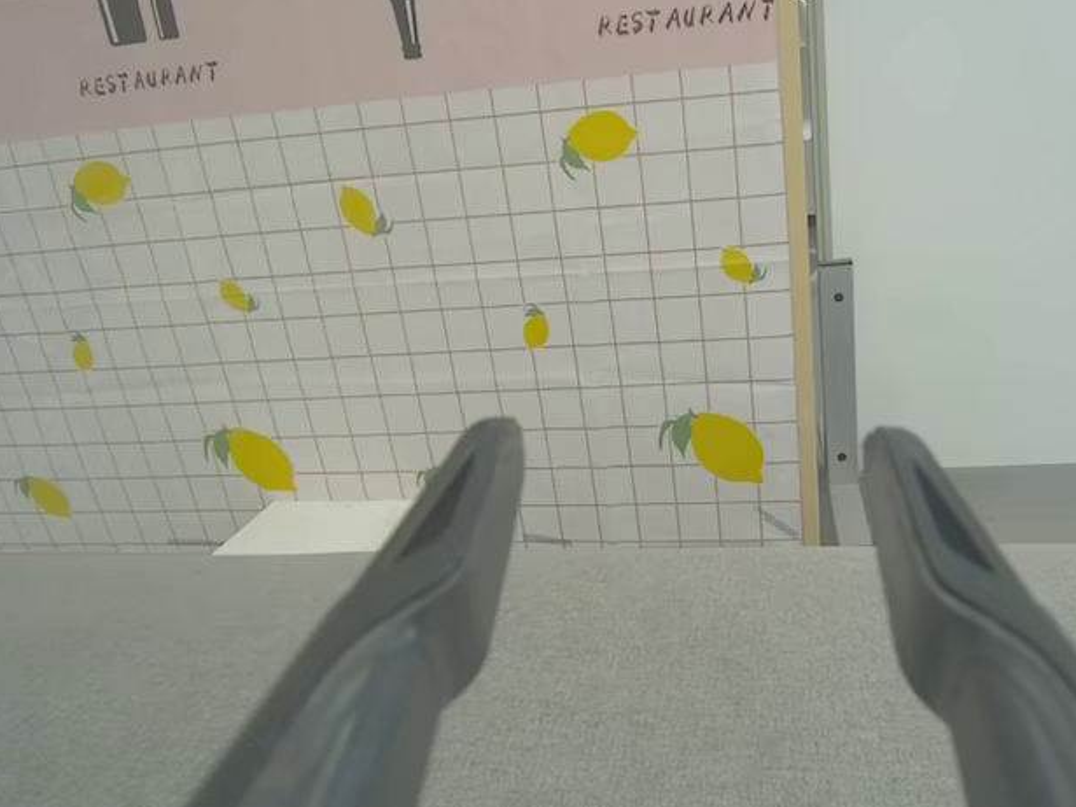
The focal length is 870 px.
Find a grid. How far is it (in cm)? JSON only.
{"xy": [378, 356], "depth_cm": 102.5}
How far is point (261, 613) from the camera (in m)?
0.47
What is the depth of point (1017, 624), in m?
0.08
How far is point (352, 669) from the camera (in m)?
0.08
